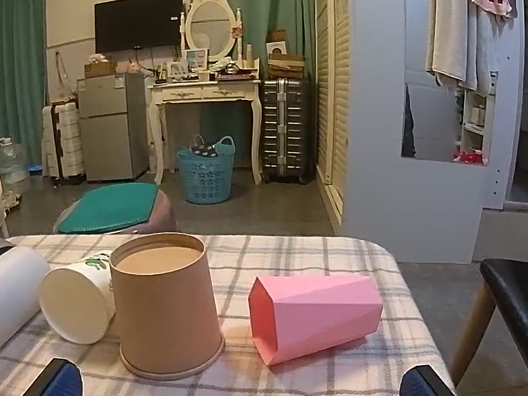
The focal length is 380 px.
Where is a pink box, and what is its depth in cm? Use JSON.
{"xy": [299, 316], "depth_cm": 26.7}
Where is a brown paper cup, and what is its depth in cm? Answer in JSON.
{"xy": [162, 282], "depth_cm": 25.1}
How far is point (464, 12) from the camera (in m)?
0.98
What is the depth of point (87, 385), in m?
0.27
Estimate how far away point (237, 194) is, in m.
2.38
